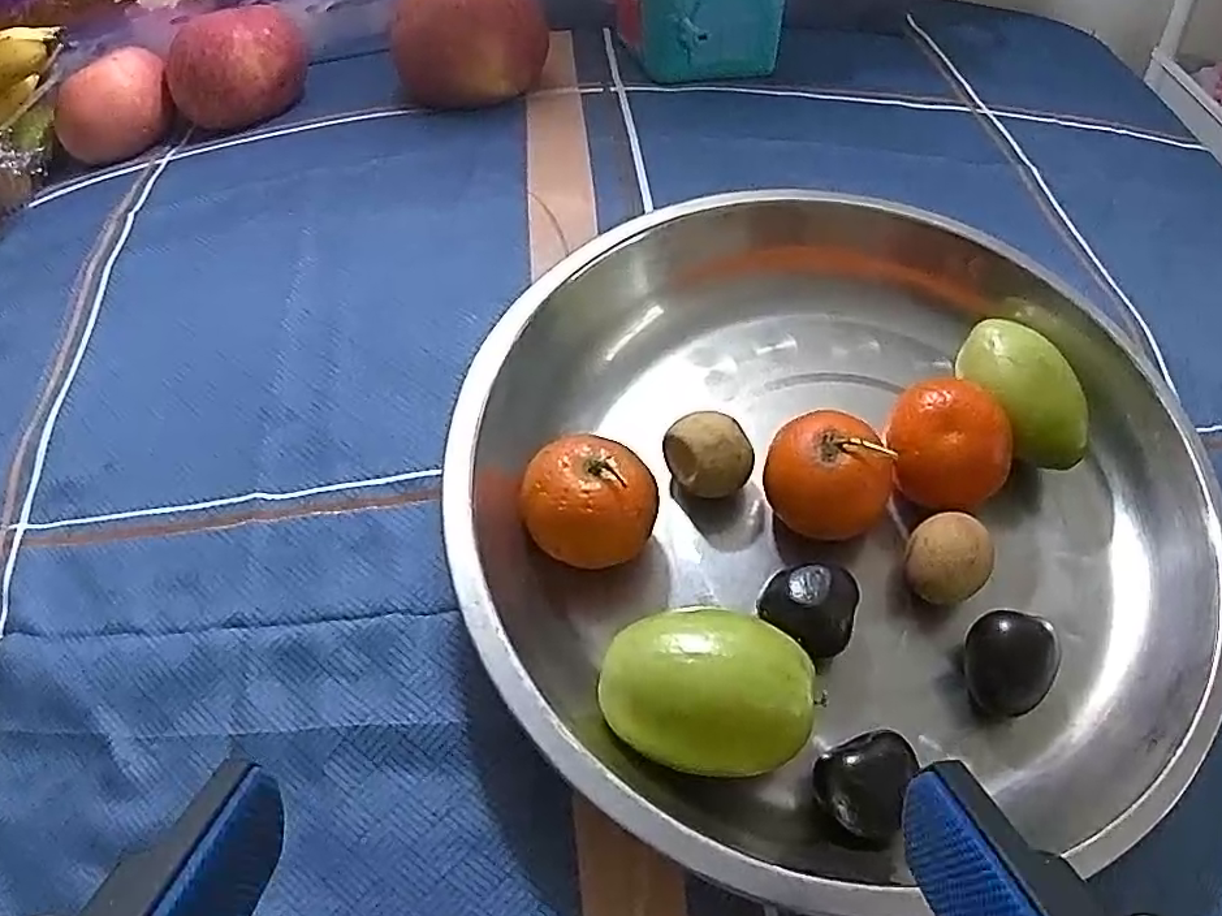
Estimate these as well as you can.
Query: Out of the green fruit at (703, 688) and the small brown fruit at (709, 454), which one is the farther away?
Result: the small brown fruit
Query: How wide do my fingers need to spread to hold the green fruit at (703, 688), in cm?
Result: approx. 4.9 cm
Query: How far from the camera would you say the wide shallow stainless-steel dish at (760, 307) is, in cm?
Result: approx. 26.4 cm
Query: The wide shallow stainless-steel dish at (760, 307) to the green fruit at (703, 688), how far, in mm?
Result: approx. 151 mm
